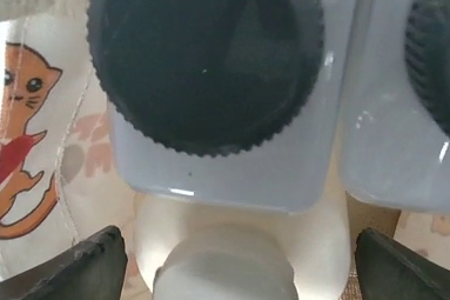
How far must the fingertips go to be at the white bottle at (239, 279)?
3.6 centimetres.
